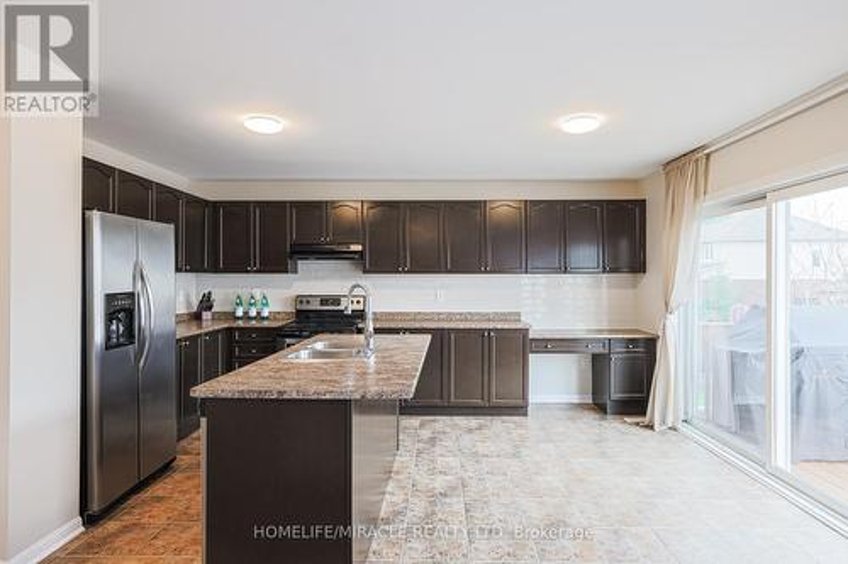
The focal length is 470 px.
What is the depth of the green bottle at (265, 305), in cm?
533.6
